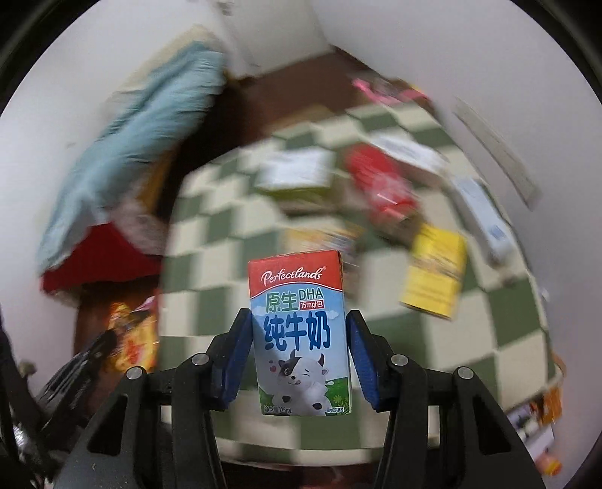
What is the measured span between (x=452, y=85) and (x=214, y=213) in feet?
2.784

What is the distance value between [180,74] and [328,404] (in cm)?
207.3

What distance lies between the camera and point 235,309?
0.976ft

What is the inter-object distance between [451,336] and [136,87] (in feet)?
9.818

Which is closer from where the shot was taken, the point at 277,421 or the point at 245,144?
the point at 277,421

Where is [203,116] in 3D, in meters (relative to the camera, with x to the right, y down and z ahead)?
(-0.511, -0.738, 0.994)

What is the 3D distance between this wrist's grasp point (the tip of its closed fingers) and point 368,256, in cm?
16.3

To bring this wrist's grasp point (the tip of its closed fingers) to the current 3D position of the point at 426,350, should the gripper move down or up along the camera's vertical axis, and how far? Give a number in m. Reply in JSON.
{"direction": "down", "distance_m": 0.061}

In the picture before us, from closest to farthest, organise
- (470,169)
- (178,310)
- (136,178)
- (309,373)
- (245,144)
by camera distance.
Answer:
(309,373)
(470,169)
(178,310)
(136,178)
(245,144)

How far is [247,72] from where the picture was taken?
1.836 meters

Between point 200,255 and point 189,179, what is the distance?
237mm

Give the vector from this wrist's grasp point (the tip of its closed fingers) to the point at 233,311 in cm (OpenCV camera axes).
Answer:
(-9.0, 3.8, 16.8)

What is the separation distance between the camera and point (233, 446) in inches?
8.40

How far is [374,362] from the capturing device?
0.241 ft

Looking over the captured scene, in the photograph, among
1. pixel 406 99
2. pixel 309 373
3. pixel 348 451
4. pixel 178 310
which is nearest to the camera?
pixel 309 373

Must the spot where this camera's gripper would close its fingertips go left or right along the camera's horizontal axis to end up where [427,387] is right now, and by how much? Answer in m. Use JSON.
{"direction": "right", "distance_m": 0.039}

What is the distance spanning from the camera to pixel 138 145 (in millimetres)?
596

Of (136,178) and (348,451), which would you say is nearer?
(348,451)

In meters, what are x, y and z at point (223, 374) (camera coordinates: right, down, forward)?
(-0.026, 0.041, 0.069)

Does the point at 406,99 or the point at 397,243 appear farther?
the point at 406,99

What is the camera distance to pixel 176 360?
11.51 inches

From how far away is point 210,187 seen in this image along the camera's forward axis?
437mm

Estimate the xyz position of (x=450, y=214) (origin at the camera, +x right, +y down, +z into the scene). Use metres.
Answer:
(0.194, -0.053, 0.250)

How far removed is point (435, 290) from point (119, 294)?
156.7 centimetres

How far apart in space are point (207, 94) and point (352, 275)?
53.65 inches

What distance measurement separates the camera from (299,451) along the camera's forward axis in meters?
0.192

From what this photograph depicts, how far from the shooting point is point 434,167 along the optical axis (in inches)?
9.75
